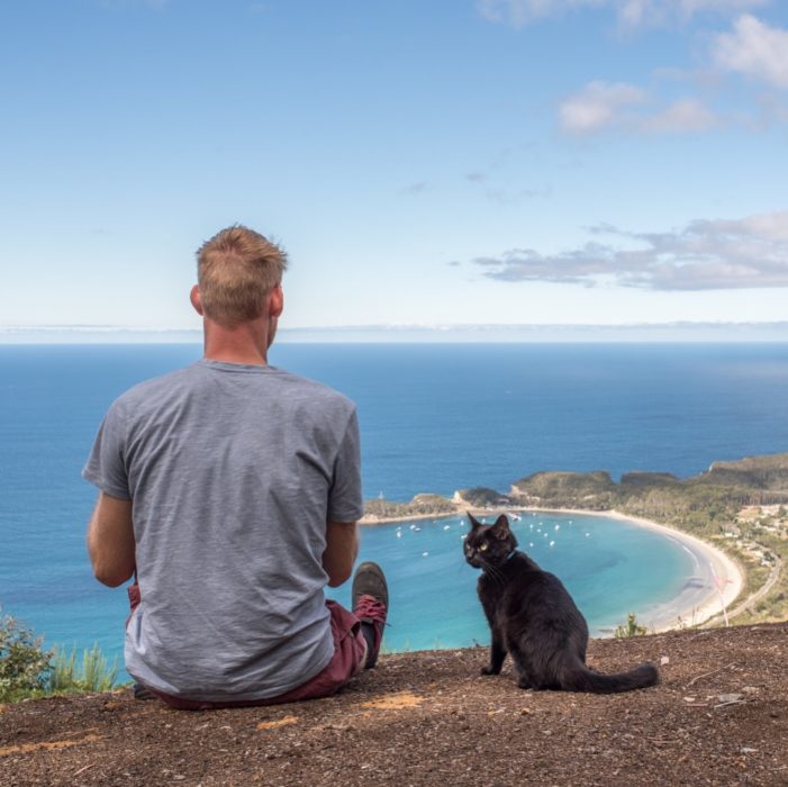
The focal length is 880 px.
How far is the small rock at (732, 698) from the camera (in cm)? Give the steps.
Edges: (718, 700), (743, 696)
Physical size: about 11.6 cm
Apparent size = sqrt((743 - 718)^2 + (700 - 696)^2) = 25 px
Distance from the camera = focal length * physical size / apparent size = 880 * 11.6 / 25 = 408.3 cm
